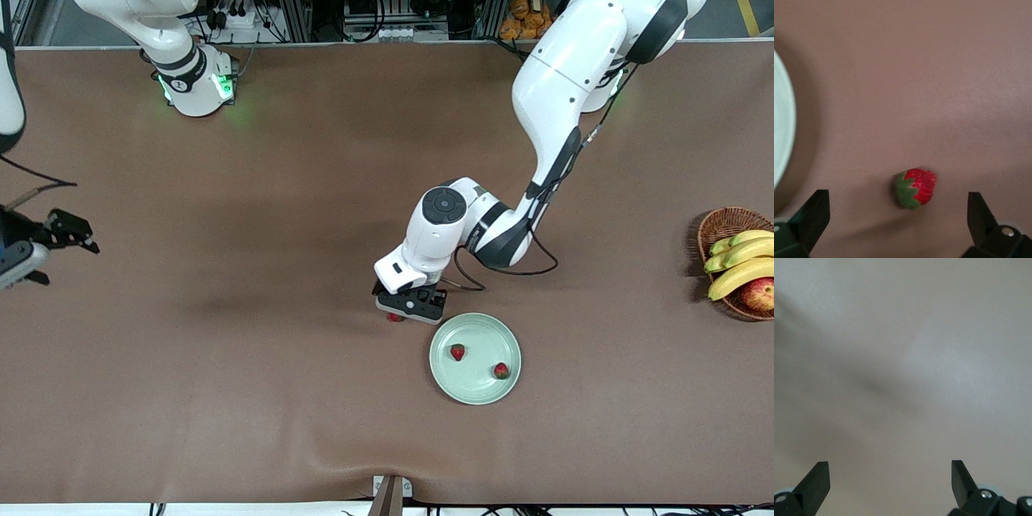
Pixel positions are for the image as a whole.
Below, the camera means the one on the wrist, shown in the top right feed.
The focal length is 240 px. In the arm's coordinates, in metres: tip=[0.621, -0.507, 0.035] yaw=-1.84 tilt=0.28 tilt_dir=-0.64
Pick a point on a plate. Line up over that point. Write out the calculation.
Plate: pixel (775, 120)
Where the gripper would land: (898, 199)
Offset right in the picture: about -0.099 m
Offset up in the picture: about 0.064 m
Picture right, in the arm's axes = (cos(yaw), sin(yaw)) = (cos(-1.84), sin(-1.84)) = (-0.266, -0.964)
Picture up, in the arm's axes = (-sin(yaw), cos(yaw)) = (0.964, -0.266)
Move = offset right * picture right + offset up * picture up = -0.099 * (-0.266, -0.964) + 0.064 * (0.964, -0.266) = (0.088, 0.078) m
Goal = tip + move = (0.621, -0.507) + (0.088, 0.078) = (0.709, -0.429) m
Distance to move = sqrt(0.088^2 + 0.078^2) = 0.118 m
Lined up already (within 0.02 m)? 0.118 >= 0.02, so no
